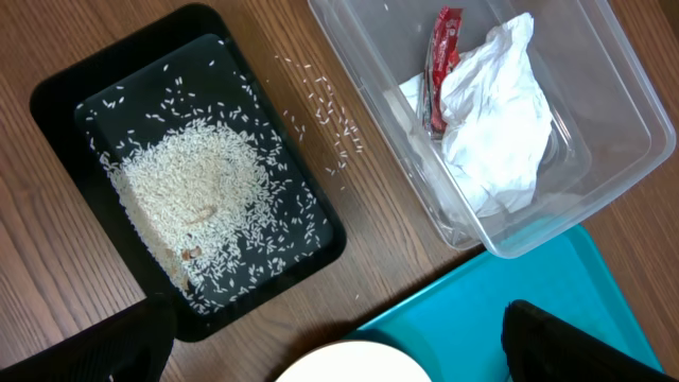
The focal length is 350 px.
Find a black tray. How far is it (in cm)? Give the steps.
Pixel: (192, 32)
Edge pixels: (113, 45), (265, 300)
Size in the image = √((265 − 113)² + (300 − 45)²) = 297 px
True size ≈ 27.6 cm
Distance = focal length × true size / size in the image = 350 × 27.6 / 297 = 32.5 cm
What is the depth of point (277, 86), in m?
0.354
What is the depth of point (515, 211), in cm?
36.9
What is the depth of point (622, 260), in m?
0.392
